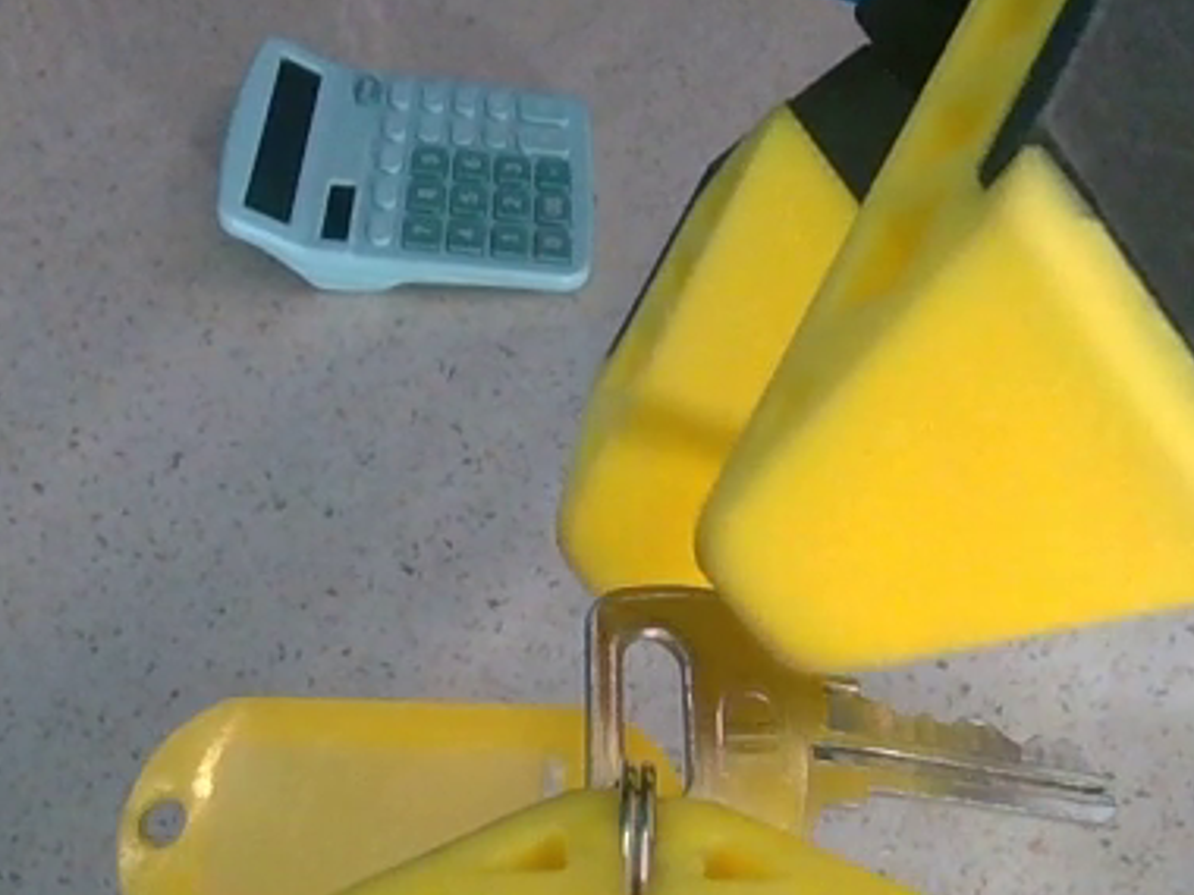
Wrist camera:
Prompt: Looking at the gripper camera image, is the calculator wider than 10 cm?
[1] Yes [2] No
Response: 1

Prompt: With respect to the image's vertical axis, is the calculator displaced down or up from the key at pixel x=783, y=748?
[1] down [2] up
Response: 2

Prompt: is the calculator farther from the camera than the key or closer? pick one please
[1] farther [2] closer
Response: 1

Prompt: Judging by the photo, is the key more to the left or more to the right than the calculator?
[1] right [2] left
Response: 1

